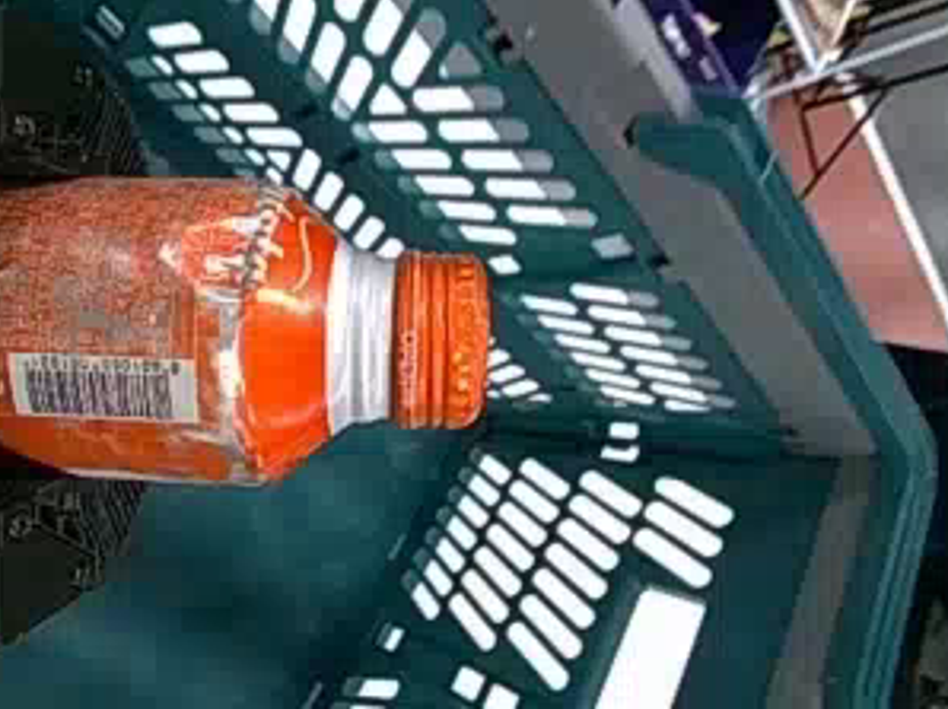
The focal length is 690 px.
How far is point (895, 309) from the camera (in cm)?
312.2
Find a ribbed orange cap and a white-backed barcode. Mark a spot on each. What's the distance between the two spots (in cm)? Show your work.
Ribbed orange cap: at (440, 300), depth ≈ 14.5 cm
White-backed barcode: at (68, 383), depth ≈ 13.3 cm
Offset in the image plane ≈ 7.5 cm
Depth offset = 14.5 − 13.3 = 1.2 cm
Total distance = √(offset in the image plane² + depth offset²) = √(7.5² + 1.2²) = 7.6 cm
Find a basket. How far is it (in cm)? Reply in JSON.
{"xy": [637, 548], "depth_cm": 30.4}
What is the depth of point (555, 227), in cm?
24.8
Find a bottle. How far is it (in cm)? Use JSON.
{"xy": [112, 329], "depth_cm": 13.2}
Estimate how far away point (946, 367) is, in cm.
233.0
